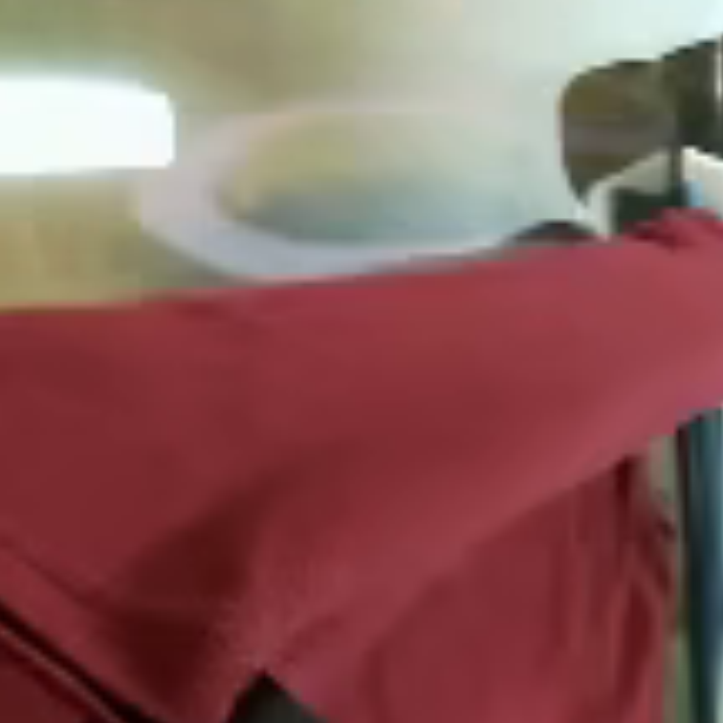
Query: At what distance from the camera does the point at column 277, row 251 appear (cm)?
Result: 48.9
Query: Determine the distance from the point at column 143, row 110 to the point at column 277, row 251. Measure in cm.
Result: 7.8
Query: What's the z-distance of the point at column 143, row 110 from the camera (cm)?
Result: 42.5
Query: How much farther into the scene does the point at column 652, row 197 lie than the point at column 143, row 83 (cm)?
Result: 41.1
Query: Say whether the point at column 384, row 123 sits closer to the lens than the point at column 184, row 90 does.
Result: No.
